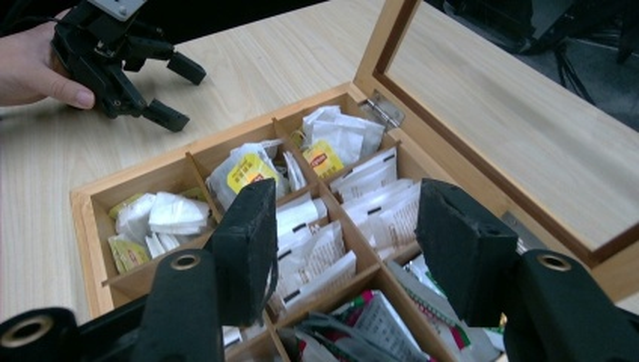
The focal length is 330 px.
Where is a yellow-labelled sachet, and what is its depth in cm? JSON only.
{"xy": [252, 169], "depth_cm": 21.9}
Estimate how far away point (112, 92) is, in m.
0.30
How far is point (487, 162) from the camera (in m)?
0.21
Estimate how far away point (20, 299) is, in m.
0.25
